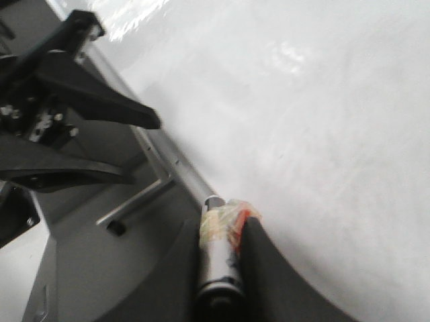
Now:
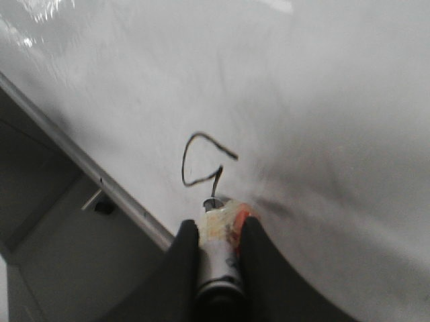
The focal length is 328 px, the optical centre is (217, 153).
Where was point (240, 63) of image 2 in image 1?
[366, 74]
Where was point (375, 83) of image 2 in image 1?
out of view
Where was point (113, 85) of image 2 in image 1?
[230, 85]
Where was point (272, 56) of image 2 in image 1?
[399, 71]
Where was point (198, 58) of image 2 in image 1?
[325, 68]
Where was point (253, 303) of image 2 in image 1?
on the gripper
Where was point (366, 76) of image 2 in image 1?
out of view
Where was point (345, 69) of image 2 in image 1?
out of view
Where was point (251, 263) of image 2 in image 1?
on the gripper
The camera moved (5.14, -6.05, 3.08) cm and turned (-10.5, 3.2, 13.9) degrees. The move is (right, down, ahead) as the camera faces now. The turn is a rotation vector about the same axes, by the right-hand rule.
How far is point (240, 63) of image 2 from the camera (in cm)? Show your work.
Match in image 1: (366, 74)
Lens distortion: small
Corrected for the turn = (366, 74) rotated by (10.5, -3.2, -13.9) degrees = (323, -24)
Shift in y = -24 - 63 = -87 px
Pixels from centre = -24 - 153 = -177 px
Depth = (focal length * move down - pixels from centre * move ahead) / shift = (328 * (-6.05) - (-177) * 3.08) / (-87) = (-1984.4 - (-545.16)) / (-87) = -1439.24 / (-87) = 16.5 cm
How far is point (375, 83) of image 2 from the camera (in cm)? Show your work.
Match in image 1: out of view, so can't triangulate
Estimated depth ≈ 13.1 cm
